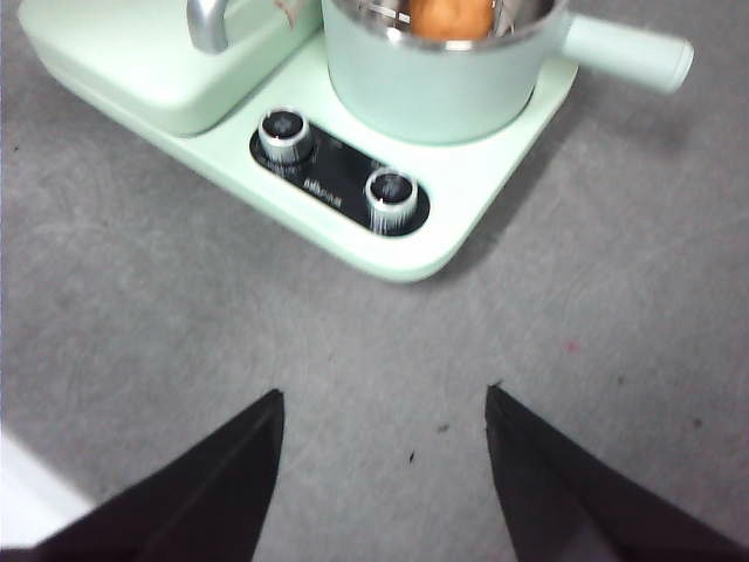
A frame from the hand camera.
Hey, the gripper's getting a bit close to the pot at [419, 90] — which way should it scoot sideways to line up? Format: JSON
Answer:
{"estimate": "right"}
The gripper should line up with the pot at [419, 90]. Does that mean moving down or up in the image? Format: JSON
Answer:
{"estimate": "up"}
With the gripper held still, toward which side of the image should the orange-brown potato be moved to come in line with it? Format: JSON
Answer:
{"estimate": "left"}
